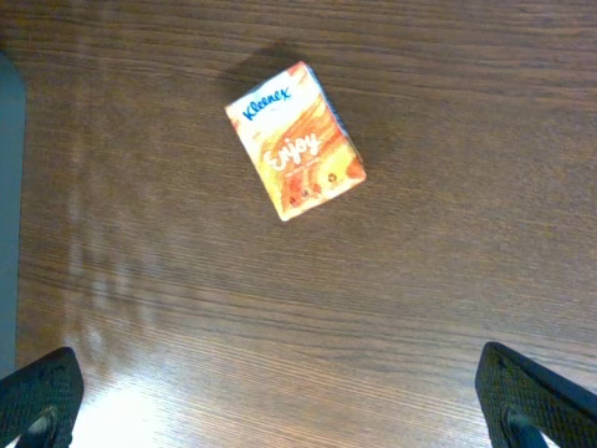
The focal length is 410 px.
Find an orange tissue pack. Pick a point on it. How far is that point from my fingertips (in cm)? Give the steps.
Where the fingertips would meet: pixel (278, 367), depth ≈ 9.5 cm
Orange tissue pack: pixel (296, 141), depth ≈ 22.3 cm
Ahead = object depth - fingertip depth = 22.3 - 9.5 = 12.8 cm
Right of the fingertips ≈ 0.9 cm
Down from the fingertips ≈ -8.0 cm
Distance = √(ahead² + right² + down²) = √(12.8² + 0.9² + (-8.0)²) = 15.1 cm
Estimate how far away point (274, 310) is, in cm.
26.9
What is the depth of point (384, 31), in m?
0.231
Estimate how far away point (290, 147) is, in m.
0.224
